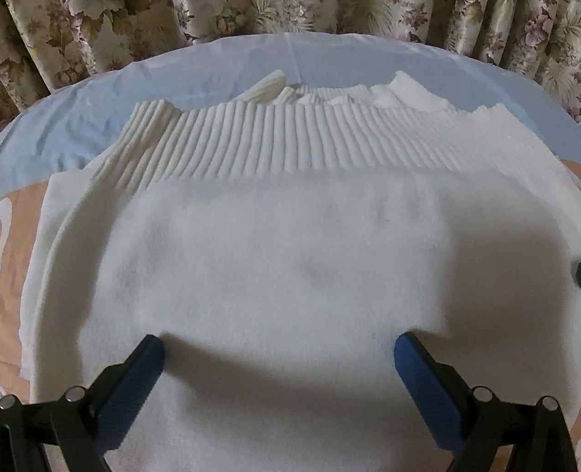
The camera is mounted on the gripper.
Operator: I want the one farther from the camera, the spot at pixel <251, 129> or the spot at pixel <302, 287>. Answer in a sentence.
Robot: That's the spot at pixel <251, 129>.
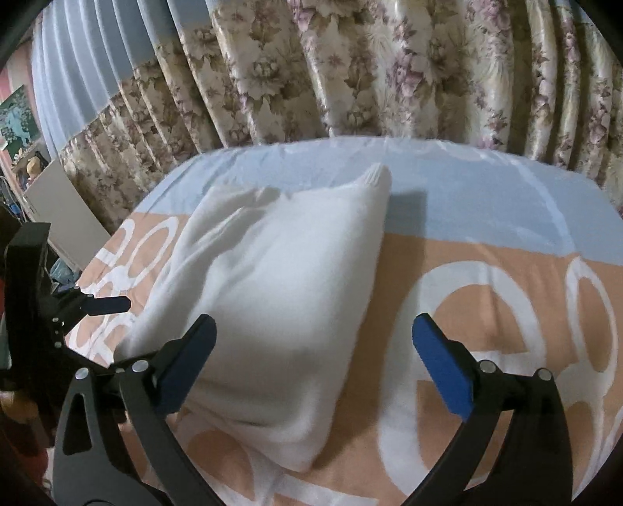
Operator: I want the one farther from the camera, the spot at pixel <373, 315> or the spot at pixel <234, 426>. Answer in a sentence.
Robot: That's the spot at pixel <373, 315>.
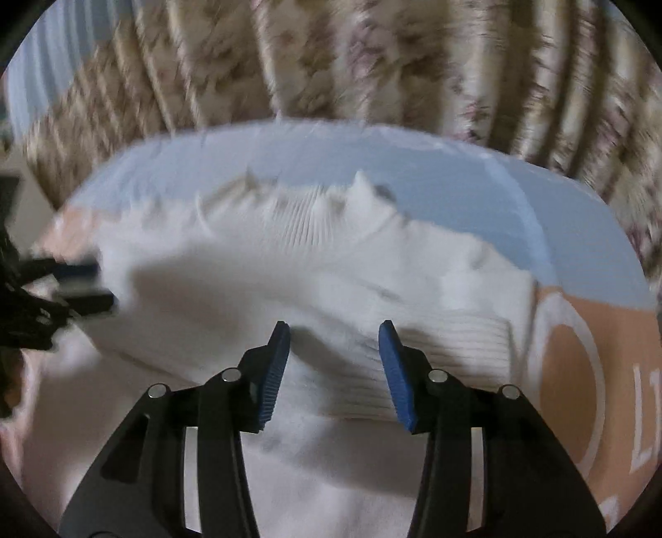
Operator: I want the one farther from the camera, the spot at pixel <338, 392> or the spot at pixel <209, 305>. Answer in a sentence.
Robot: That's the spot at pixel <209, 305>.
